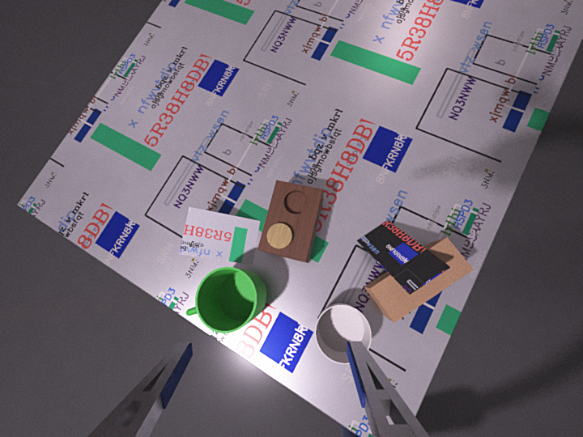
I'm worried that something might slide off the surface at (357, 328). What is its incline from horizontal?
0 degrees.
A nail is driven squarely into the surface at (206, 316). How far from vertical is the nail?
88 degrees.
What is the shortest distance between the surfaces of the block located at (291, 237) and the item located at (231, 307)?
3.7 centimetres.
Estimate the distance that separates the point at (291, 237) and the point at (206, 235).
14.5 centimetres.
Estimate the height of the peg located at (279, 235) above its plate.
0.6 centimetres.
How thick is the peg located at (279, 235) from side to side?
3.9 centimetres.
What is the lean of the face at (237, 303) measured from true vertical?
90 degrees.
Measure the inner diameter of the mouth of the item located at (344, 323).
7.6 centimetres.
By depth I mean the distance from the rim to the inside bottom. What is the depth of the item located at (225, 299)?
7.2 centimetres.
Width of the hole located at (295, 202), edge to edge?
3.9 centimetres.
